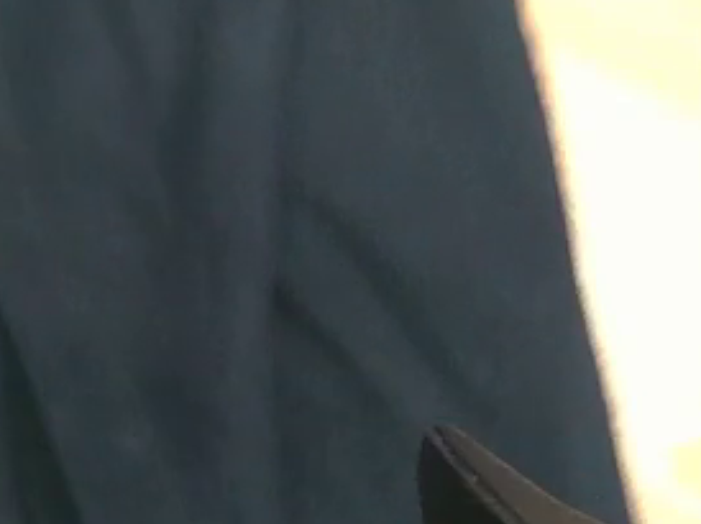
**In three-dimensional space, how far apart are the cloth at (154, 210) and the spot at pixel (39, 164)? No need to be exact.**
~3 cm

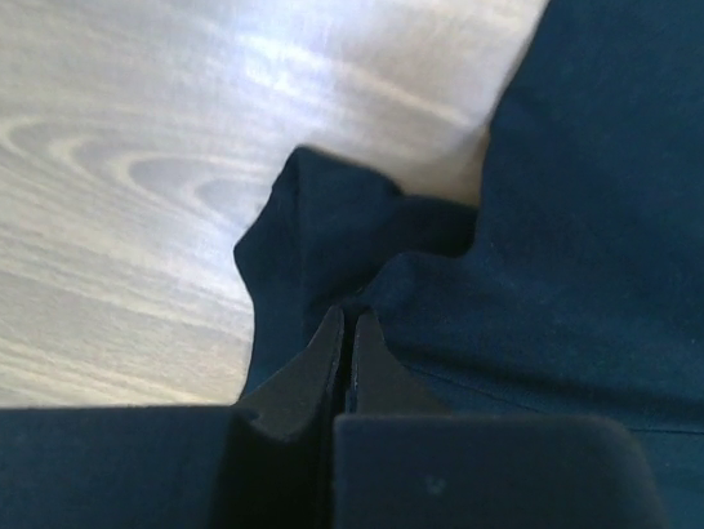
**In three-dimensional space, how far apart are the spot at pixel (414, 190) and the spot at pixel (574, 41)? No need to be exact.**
~7 cm

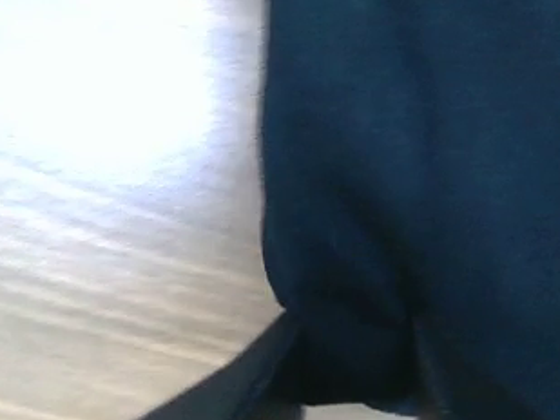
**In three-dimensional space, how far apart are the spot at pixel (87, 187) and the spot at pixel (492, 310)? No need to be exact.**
~9 cm

